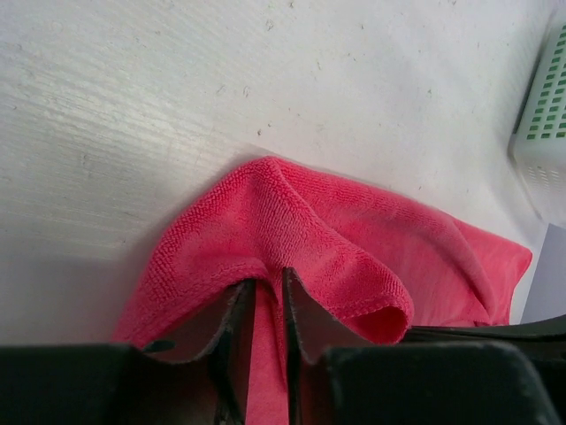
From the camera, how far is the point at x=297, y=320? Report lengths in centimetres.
The point at x=297, y=320 has a depth from the camera of 8.8 centimetres.

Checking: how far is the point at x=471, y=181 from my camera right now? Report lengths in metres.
Along the camera's viewing axis, the point at x=471, y=181 is 0.336 metres out.

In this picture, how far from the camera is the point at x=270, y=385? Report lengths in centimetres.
The range from the camera to the point at x=270, y=385 is 18.0 centimetres.

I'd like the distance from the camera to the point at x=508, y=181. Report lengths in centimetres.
The z-distance from the camera to the point at x=508, y=181 is 42.0 centimetres.

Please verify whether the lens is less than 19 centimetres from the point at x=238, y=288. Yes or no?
yes

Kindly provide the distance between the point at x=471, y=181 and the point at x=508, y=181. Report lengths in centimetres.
The straight-line distance between the point at x=471, y=181 and the point at x=508, y=181 is 12.5 centimetres.

